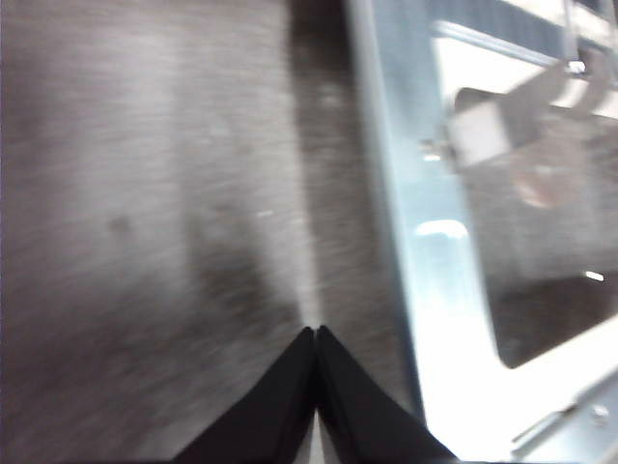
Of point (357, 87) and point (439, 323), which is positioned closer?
point (439, 323)

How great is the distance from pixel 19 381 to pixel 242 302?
0.182ft

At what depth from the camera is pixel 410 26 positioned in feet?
0.420

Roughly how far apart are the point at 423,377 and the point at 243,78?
104 millimetres

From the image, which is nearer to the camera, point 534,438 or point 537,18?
point 534,438

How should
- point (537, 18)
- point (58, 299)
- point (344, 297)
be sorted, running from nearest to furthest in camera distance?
point (58, 299)
point (344, 297)
point (537, 18)

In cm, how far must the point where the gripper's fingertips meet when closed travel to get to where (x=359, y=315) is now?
3.4

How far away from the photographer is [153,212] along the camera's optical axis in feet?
0.386

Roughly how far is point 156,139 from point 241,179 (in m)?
0.027

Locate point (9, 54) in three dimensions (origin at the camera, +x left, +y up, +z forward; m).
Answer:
(0.073, 0.042, 0.104)

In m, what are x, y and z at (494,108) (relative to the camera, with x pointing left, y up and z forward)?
(-0.056, 0.039, 0.138)

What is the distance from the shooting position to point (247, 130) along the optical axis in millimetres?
139

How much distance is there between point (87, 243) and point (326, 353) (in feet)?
0.209

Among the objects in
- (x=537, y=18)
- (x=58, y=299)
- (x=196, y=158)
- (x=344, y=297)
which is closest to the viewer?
(x=58, y=299)

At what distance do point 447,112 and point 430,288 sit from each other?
5.4 centimetres

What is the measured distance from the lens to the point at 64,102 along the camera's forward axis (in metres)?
0.109

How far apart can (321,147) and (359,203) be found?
25 mm

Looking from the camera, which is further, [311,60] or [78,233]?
[311,60]

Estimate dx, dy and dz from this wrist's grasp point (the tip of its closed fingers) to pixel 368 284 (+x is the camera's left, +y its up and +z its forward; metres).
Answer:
(-0.018, 0.011, 0.035)

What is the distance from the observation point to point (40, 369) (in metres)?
0.098

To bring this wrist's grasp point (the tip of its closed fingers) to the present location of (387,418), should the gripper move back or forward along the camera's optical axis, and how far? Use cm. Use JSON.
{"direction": "back", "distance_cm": 4.9}

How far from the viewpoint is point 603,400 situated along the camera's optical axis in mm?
158

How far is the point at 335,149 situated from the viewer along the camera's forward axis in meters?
0.159

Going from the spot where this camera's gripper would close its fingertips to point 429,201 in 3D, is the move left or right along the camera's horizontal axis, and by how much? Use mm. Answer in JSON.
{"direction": "right", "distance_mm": 29}

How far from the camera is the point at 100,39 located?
0.117 meters

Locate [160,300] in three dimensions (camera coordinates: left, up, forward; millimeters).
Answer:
(41, -18, 115)

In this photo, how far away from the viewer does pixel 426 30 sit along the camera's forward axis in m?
0.132
